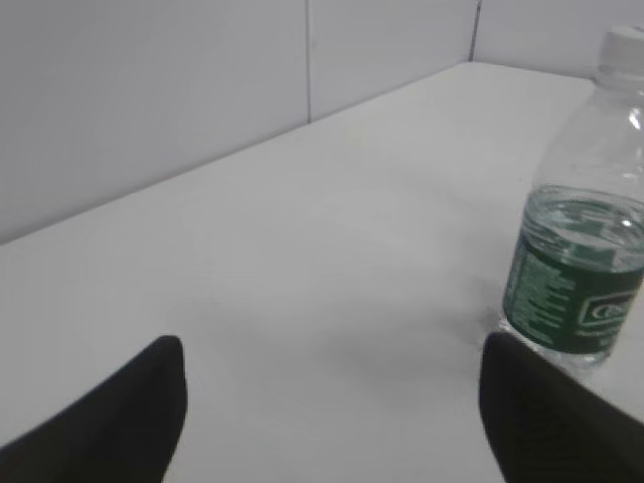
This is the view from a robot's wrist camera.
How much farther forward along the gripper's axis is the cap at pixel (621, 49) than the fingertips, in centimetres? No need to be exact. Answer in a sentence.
The forward offset of the cap at pixel (621, 49) from the gripper's fingertips along the tool axis is 12 centimetres.
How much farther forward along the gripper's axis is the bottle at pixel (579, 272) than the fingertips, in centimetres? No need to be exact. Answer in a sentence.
The forward offset of the bottle at pixel (579, 272) from the gripper's fingertips along the tool axis is 11 centimetres.
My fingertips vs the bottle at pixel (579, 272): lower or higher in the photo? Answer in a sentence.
The fingertips are lower in the photo.
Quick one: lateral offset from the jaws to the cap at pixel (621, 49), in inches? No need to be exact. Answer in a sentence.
To line the gripper up with the cap at pixel (621, 49), it needs to move 5 inches right.
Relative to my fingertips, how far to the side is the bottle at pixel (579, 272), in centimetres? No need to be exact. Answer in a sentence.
The left/right gap between the gripper fingers and the bottle at pixel (579, 272) measures 11 centimetres right.
